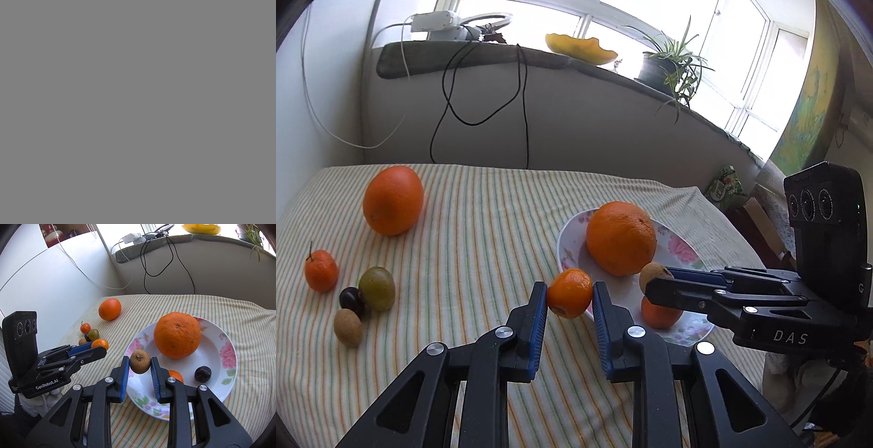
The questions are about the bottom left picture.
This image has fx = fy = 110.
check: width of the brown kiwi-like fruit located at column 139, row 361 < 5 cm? yep
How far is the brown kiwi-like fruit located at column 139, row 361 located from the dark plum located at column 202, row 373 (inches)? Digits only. 3.4
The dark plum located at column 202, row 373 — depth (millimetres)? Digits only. 113
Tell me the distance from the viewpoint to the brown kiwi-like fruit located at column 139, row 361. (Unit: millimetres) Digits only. 109
